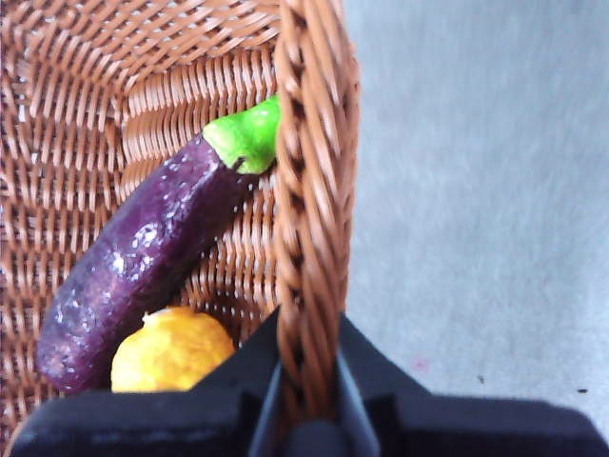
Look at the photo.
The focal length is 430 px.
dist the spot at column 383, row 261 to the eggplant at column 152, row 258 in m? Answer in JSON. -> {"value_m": 0.172}
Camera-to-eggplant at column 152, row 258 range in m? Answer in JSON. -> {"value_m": 0.178}
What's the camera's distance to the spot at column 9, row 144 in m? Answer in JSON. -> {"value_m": 0.216}
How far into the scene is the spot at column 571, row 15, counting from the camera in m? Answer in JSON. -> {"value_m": 0.282}
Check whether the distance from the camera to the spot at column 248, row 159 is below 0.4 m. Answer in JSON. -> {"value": true}
